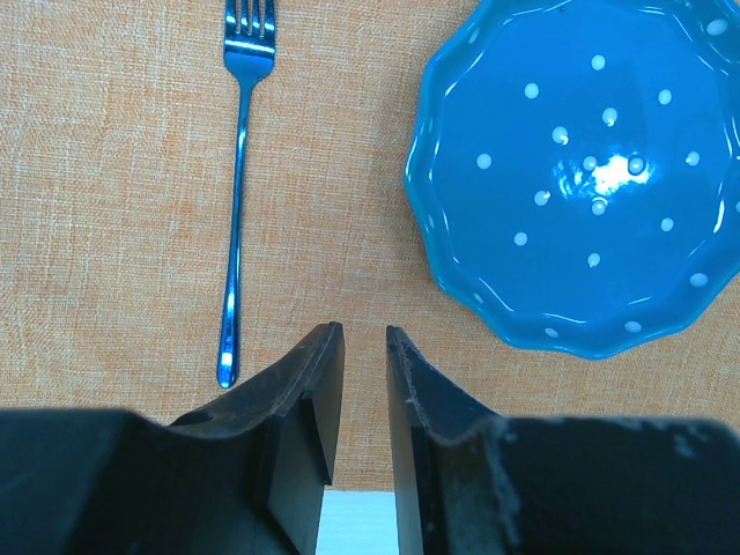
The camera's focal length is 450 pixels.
### How far from the camera would you say pixel 356,520 is?
approx. 269 mm

### How far from the camera would you say pixel 384,24 is?
approx. 219 mm

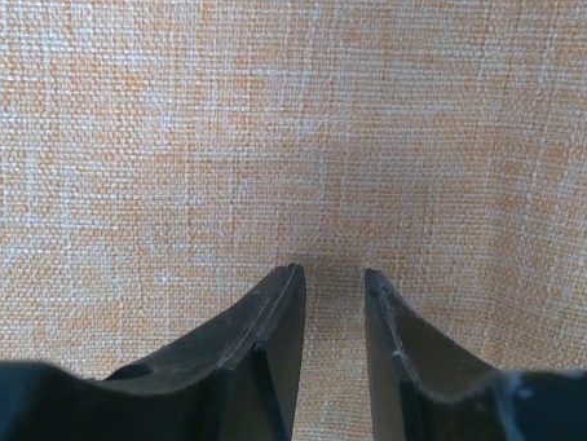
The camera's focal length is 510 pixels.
### How far from the camera would you say pixel 375,100 is?
approx. 133 mm

### How far from the camera would you say pixel 160,259 is?
approx. 149 mm

